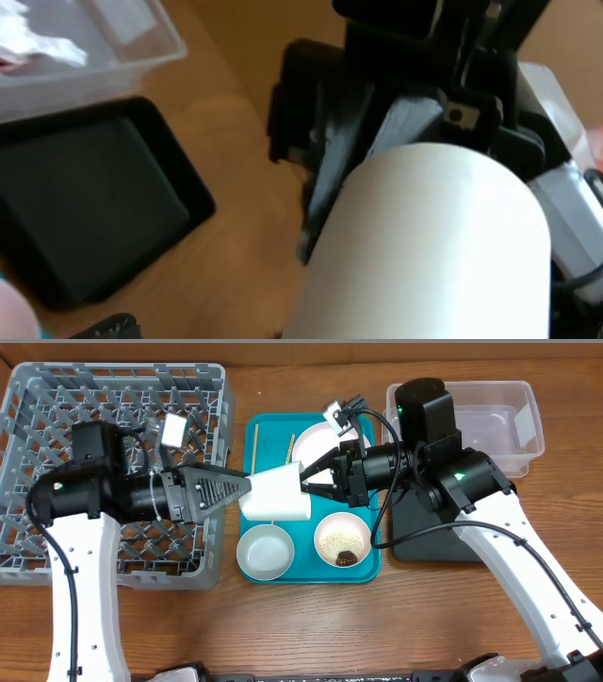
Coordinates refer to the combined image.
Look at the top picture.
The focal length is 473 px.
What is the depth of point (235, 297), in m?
0.674
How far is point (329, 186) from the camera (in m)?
0.158
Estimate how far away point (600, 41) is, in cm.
89.2
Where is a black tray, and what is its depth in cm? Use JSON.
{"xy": [80, 199], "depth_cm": 50.8}
